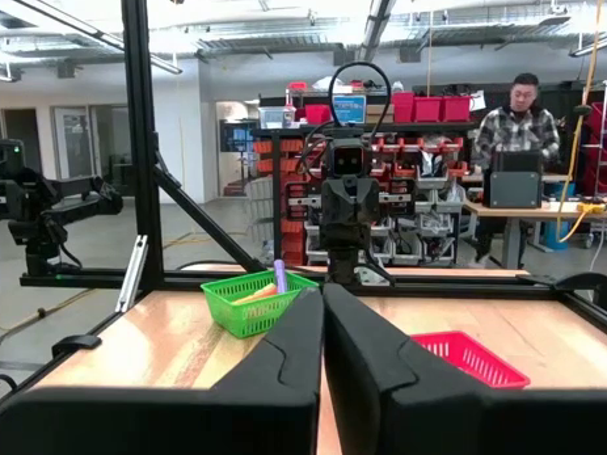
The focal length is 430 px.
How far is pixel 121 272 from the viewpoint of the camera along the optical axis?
82.6 centimetres

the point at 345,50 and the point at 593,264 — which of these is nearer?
the point at 593,264

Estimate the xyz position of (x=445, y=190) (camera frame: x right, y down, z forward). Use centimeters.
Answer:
(70.7, -18.5, 218.9)

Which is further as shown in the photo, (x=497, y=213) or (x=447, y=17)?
(x=447, y=17)

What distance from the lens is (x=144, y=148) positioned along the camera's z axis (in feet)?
2.391

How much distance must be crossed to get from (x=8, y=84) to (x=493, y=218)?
15.878ft

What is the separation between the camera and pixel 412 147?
6.987 ft

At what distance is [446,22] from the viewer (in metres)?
4.029

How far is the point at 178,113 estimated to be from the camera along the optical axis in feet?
14.886

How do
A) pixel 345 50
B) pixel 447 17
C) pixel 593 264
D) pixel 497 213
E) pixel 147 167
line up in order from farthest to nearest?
pixel 345 50
pixel 447 17
pixel 593 264
pixel 497 213
pixel 147 167

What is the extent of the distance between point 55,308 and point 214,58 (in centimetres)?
309.2

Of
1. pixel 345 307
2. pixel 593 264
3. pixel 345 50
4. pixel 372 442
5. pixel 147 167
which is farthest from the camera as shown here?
pixel 345 50

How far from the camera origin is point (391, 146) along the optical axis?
84.75 inches

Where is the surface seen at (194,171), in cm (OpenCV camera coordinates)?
(-119.7, -61.8, 459.8)

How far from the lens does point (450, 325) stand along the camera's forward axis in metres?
0.643

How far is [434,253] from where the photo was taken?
2208 mm

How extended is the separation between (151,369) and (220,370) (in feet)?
0.284

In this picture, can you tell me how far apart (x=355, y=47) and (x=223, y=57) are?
4.629ft

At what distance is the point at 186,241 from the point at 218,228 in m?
3.029

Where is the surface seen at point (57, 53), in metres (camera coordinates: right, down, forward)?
(-2.527, -1.788, 4.176)

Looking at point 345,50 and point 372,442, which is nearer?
point 372,442

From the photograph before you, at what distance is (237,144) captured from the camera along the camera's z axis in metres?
4.660

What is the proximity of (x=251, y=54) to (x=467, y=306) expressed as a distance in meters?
4.387
